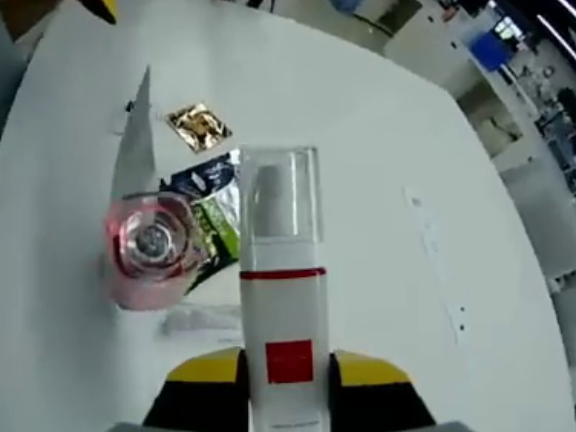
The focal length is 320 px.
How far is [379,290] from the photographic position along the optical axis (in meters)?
0.39

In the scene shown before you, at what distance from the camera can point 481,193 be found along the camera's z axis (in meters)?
0.70

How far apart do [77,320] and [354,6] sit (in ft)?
12.20

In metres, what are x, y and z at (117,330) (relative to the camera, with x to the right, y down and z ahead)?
(-0.140, 0.094, 0.227)

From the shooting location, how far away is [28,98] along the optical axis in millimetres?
265

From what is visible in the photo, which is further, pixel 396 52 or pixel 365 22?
pixel 365 22

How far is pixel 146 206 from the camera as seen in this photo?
12.2cm

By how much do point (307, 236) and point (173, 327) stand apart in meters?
0.20

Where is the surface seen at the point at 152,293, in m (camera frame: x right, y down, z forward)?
(-0.060, 0.034, 0.130)

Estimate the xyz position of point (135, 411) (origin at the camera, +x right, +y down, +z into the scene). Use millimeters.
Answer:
(-121, 156, 201)

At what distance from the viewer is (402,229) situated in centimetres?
46.6

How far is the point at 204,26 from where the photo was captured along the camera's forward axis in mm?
479

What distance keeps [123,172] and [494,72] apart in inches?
124.98

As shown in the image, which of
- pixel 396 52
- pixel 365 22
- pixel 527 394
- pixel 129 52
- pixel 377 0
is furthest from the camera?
pixel 365 22

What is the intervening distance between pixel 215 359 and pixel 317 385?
0.04 m

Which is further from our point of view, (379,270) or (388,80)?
(388,80)

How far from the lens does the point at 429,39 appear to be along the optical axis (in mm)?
2305

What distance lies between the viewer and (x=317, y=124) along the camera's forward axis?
48.5 centimetres

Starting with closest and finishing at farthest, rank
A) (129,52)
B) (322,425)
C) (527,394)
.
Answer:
(322,425) → (129,52) → (527,394)

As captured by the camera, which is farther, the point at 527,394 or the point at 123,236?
the point at 527,394

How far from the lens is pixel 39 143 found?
0.838ft

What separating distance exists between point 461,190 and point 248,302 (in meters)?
0.68

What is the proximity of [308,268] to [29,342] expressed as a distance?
9.57 inches
